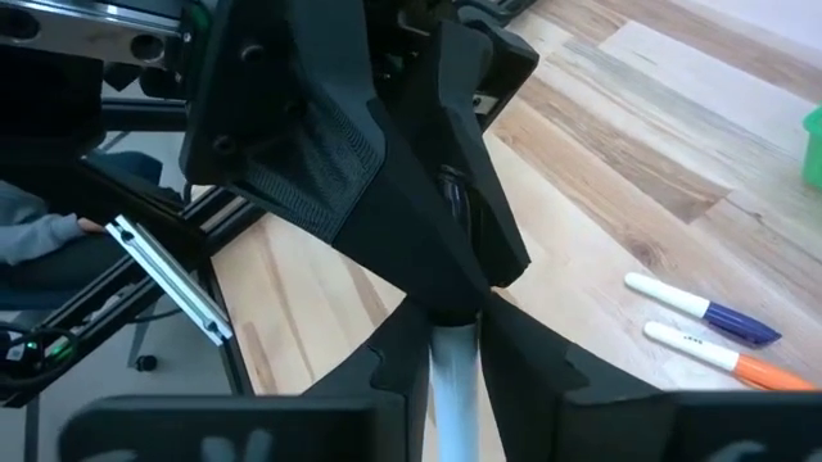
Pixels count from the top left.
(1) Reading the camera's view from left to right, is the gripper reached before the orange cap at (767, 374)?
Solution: Yes.
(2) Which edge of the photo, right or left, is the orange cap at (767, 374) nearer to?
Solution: Right.
